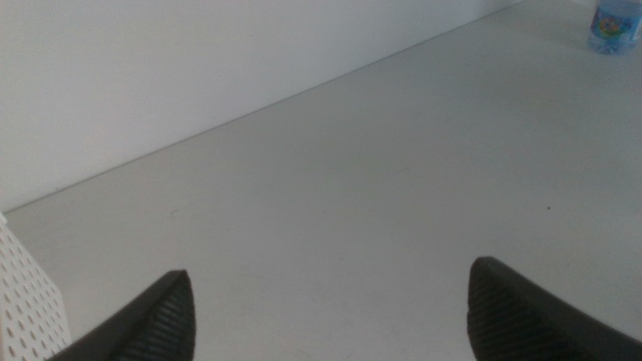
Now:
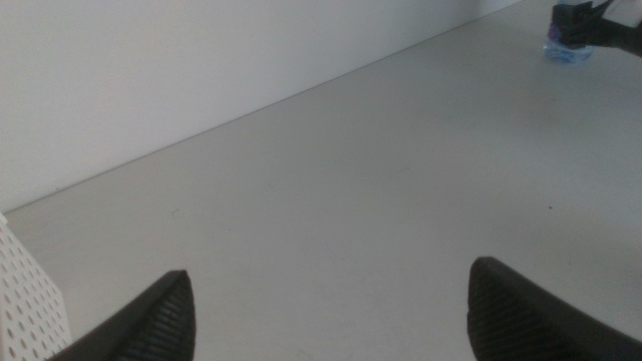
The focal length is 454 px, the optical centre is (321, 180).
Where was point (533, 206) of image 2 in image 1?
[532, 206]
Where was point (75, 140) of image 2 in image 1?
[75, 140]
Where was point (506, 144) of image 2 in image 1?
[505, 145]
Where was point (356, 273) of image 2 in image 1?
[355, 273]
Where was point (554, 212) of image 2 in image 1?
[553, 212]
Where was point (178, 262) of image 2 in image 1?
[177, 262]
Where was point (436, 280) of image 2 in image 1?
[435, 280]
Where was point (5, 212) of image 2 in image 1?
[5, 211]
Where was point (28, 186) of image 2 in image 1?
[28, 185]
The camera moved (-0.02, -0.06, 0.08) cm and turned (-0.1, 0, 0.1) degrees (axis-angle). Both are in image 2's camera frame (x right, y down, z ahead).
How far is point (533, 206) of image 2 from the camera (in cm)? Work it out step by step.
In image 1: (532, 206)
Lens distortion: small
With the camera's turn undone = (532, 206) rotated by (0.1, 0, -0.1) degrees = (532, 205)
Disparity in x = 532 - 533 = -1 px, too small to triangulate
Depth by eye ~ 48.0 cm
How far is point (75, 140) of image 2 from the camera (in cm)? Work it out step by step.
In image 1: (75, 140)
Lens distortion: small
With the camera's turn undone = (75, 140) rotated by (0.1, 0, -0.1) degrees = (75, 140)
Disparity in x = 75 - 75 = 0 px, too small to triangulate
Depth by eye ~ 55.6 cm
